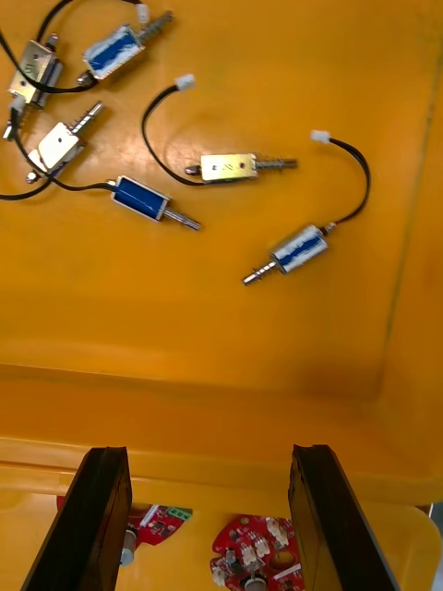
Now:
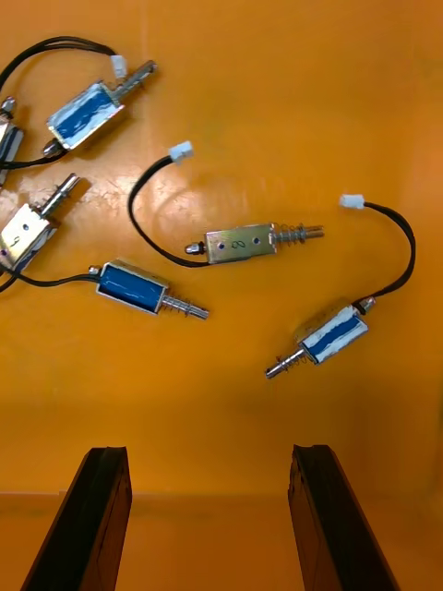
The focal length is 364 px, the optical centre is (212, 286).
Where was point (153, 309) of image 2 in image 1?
[155, 217]
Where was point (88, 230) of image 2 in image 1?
[109, 150]
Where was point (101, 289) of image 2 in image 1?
[115, 197]
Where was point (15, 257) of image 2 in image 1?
[50, 165]
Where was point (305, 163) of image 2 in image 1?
[288, 107]
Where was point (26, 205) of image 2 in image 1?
[61, 123]
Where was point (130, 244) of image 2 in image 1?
[142, 164]
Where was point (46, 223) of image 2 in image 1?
[76, 139]
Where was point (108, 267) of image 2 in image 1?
[123, 179]
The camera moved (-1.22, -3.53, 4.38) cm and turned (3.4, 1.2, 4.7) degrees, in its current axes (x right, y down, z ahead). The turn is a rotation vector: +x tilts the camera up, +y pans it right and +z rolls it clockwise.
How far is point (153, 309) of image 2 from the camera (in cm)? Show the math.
In image 1: (155, 217)
Lens distortion: small
Corrected for the turn = (155, 217) rotated by (-3.4, -1.2, -4.7) degrees = (143, 244)
Parallax in y = 244 − 309 = -65 px
Pixels from centre = 244 − 286 = -42 px
Depth = (focal length × move down − pixels from centre × move ahead) / parallax = (364 × (-3.53) − (-42) × 4.38) / (-65) = (-1284.92 − (-183.96)) / (-65) = -1100.96 / (-65) = 16.9 cm
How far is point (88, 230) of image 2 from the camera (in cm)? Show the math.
In image 1: (109, 150)
Lens distortion: small
Corrected for the turn = (109, 150) rotated by (-3.4, -1.2, -4.7) degrees = (93, 182)
Parallax in y = 182 − 230 = -48 px
Pixels from centre = 182 − 286 = -104 px
Depth = (focal length × move down − pixels from centre × move ahead) / parallax = (364 × (-3.53) − (-104) × 4.38) / (-48) = (-1284.92 − (-455.52)) / (-48) = -829.4 / (-48) = 17.3 cm
